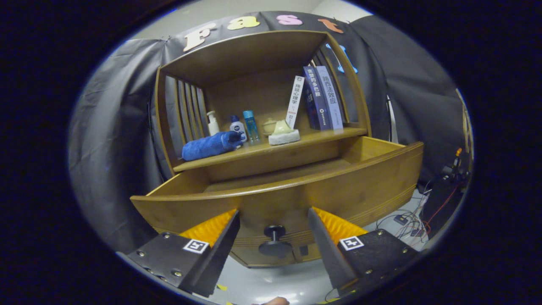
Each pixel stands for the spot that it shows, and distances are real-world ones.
point-to-point distance the spot at (289, 202)–the spot at (202, 126) - 531 mm.
the spot at (263, 153) → the spot at (258, 114) length - 382 mm.
more distant of the spot at (264, 218) / the spot at (202, 126) - The spot at (202, 126).
distance from camera to the spot at (289, 202) - 138 mm.
